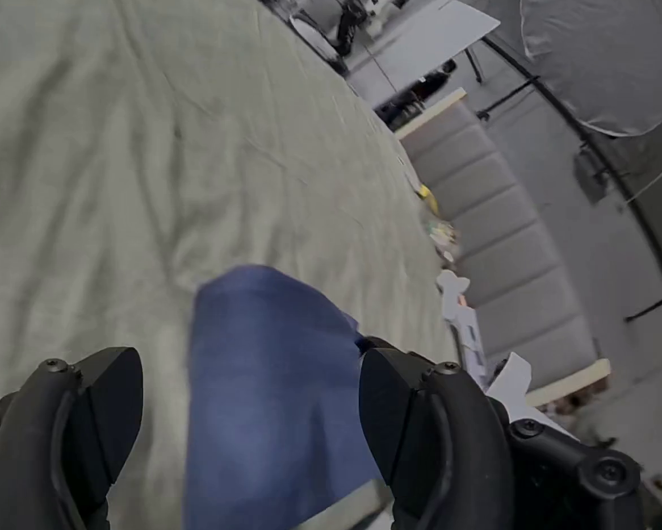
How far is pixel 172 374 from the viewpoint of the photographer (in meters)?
0.154

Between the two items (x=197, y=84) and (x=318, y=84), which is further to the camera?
(x=318, y=84)

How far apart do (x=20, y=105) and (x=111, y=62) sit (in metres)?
0.103

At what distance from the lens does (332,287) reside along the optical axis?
0.341 m

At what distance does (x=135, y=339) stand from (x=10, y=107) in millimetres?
153

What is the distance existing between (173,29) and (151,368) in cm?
36.5

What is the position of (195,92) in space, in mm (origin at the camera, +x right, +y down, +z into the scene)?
(-127, -166, 262)

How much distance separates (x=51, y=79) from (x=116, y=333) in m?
0.170

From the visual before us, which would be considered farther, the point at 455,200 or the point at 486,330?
the point at 455,200

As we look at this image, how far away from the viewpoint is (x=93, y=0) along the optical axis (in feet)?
0.575

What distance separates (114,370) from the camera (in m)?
0.083

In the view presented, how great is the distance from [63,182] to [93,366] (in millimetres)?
115

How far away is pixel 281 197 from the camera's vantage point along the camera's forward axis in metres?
0.322

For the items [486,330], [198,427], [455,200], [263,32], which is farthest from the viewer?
[455,200]

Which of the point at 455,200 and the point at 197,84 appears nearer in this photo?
the point at 197,84

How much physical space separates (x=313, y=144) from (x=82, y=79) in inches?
14.04

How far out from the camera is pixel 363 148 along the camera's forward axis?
0.741 meters

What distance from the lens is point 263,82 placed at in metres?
0.419

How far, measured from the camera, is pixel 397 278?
538 mm

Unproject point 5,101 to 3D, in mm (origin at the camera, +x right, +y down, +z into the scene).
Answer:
(-178, -86, 98)

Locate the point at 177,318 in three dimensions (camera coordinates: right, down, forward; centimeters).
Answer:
(-8.5, 3.3, 16.9)

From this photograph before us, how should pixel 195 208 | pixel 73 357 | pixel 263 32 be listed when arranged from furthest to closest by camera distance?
pixel 263 32
pixel 195 208
pixel 73 357

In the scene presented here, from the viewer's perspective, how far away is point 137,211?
0.166m
